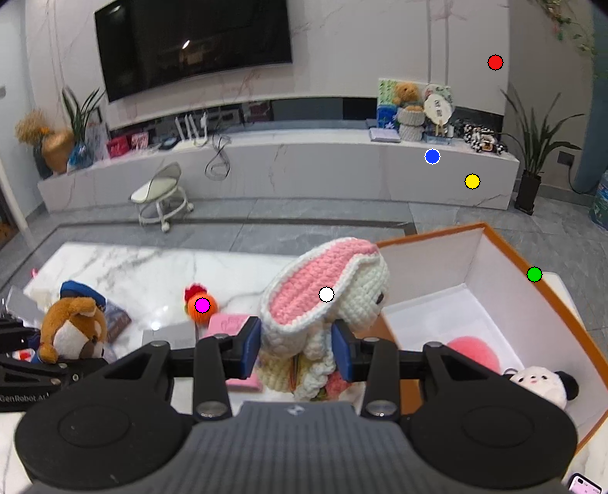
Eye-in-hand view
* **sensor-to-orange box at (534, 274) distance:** 25.9 cm
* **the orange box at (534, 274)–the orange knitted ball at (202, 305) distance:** 42.4 cm
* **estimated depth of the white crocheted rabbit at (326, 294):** 13.3 cm
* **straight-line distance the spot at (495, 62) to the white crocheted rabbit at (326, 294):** 177.2 cm
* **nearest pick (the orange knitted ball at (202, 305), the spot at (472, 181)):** the orange knitted ball at (202, 305)
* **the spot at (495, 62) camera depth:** 109.2 cm
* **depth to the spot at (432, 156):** 127.9 cm
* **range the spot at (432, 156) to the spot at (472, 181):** 27.4 cm
